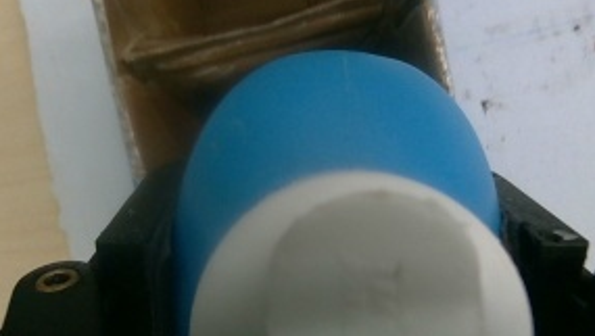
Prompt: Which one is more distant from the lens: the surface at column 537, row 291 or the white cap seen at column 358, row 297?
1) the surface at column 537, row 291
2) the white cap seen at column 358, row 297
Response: 1) the surface at column 537, row 291

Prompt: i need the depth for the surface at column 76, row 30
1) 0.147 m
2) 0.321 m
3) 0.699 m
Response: 2) 0.321 m

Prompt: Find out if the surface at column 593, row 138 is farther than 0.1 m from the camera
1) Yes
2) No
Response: 1) Yes

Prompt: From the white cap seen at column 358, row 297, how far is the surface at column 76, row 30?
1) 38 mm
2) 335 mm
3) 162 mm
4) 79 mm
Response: 2) 335 mm

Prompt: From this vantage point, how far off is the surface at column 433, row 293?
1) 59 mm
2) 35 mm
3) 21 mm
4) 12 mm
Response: 1) 59 mm

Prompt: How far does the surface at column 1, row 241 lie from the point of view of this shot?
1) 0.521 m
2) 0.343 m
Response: 2) 0.343 m

